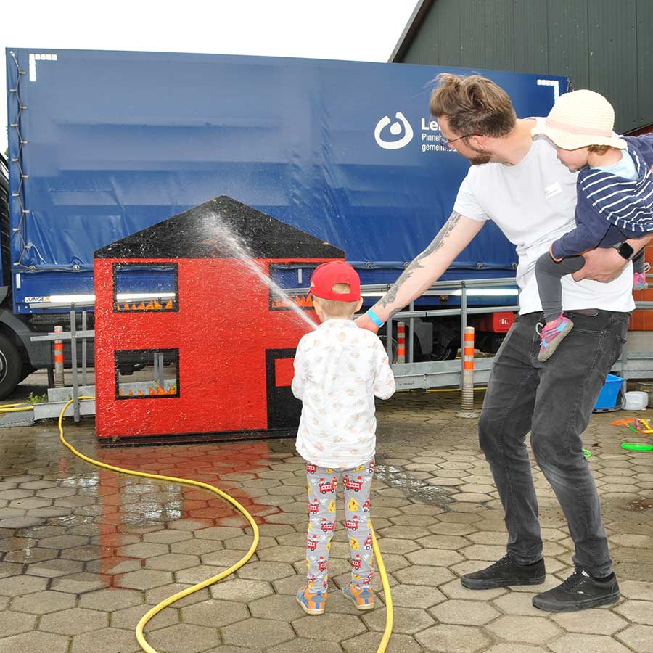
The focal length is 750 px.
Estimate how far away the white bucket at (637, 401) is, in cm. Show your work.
Endpoints: (623, 401), (648, 401)
True span ≈ 28.1 cm
Span in the image = 648 - 623 = 25 px
Depth = focal length × true span / span in the image = 750 × 28.1 / 25 = 843.0 cm
